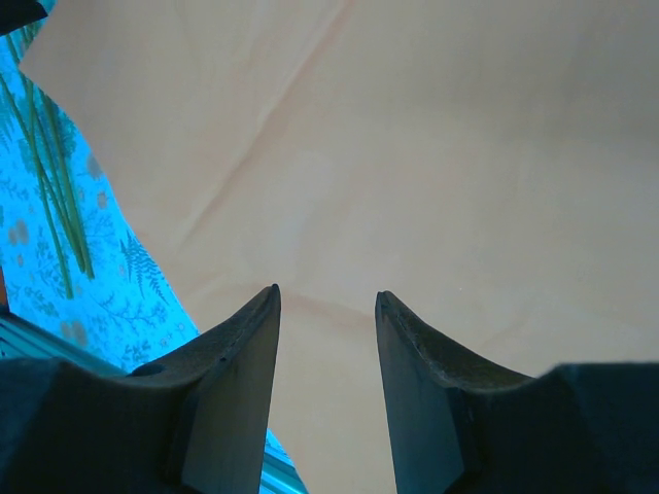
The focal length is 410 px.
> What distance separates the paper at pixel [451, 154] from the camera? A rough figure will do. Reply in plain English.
Around 235 millimetres.
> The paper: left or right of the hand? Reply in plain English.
Easy: right.
